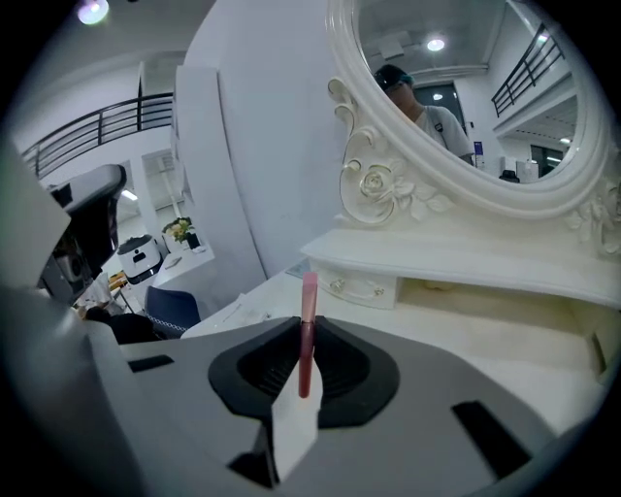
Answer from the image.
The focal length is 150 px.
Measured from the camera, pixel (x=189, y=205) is 102.8cm away.
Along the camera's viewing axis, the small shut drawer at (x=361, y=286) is 22.3cm out.
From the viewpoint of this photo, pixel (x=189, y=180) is 55.4cm away.
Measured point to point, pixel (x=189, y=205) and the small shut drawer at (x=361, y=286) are 145.1cm apart.
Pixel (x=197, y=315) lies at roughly 52.2cm from the camera.
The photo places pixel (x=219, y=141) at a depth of 60.8cm.
